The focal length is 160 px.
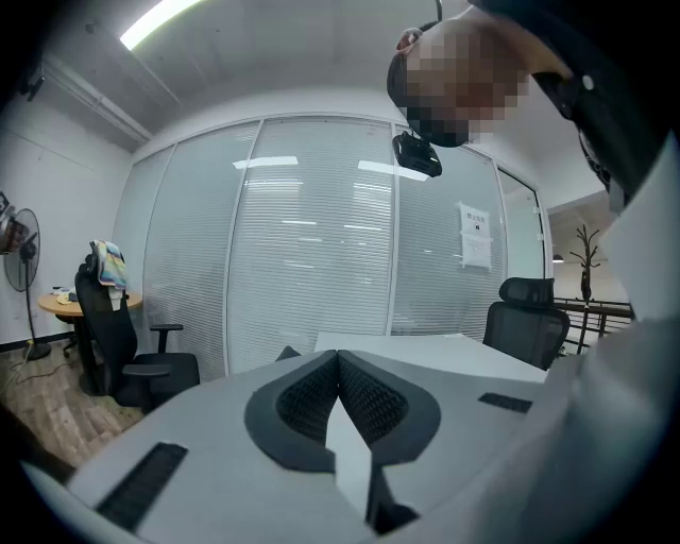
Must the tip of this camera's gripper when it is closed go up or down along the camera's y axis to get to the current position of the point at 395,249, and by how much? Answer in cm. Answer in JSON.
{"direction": "up", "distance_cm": 19.3}

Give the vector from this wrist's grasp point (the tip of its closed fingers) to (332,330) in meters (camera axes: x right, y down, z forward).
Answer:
(-0.028, 0.308, 0.830)

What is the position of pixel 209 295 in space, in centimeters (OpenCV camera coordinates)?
(-88.0, 17.1, 95.4)

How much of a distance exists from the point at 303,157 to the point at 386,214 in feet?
2.271

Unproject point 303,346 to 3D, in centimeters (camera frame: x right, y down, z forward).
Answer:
(-20.0, 47.3, 94.2)

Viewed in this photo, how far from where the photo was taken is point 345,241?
0.955 metres

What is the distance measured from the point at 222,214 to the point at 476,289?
1.911 meters

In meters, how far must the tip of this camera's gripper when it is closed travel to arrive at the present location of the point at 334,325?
0.878

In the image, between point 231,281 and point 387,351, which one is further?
point 231,281

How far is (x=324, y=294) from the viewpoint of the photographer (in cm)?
94.8

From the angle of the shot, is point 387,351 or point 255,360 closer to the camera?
point 387,351

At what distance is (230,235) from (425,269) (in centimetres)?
130.8

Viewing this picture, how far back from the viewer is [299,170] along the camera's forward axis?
965 mm

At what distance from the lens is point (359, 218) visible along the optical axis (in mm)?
958

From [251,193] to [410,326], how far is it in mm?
1379

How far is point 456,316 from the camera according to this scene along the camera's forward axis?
94.8cm

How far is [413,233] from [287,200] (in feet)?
2.759

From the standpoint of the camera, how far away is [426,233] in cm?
95.8

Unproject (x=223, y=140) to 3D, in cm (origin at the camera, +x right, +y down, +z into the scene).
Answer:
(-95.4, -112.2, 97.3)

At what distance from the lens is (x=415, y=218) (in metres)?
0.959

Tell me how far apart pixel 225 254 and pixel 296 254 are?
1.653 ft

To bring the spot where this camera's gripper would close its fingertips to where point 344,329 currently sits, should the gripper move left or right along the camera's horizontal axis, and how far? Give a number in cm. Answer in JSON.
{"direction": "right", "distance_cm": 5.0}

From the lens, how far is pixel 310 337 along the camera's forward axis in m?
0.942

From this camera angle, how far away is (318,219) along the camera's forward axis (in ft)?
3.142
